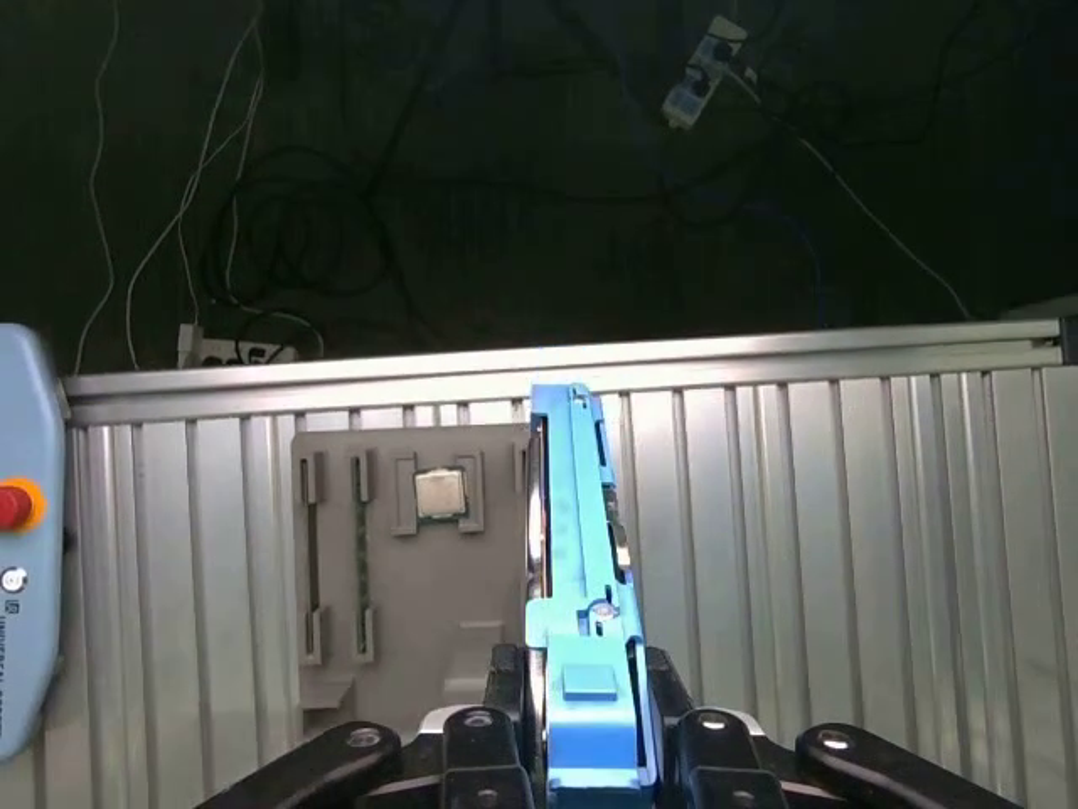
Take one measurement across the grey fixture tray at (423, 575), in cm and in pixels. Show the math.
True size ≈ 21.5 cm
Edges: (409, 428), (414, 725)
Size in pixels = sqrt((414 - 409)^2 + (725 - 428)^2) = 297 px
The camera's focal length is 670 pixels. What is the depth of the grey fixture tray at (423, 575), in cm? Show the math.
Depth = focal length * true size / size in pixels = 670 * 21.5 / 297 = 48.5 cm
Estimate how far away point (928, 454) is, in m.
0.502
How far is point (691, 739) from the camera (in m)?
0.107
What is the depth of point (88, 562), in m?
0.482
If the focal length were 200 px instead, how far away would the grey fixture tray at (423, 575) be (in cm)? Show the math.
Depth = focal length * true size / size in pixels = 200 * 21.5 / 297 = 14.5 cm
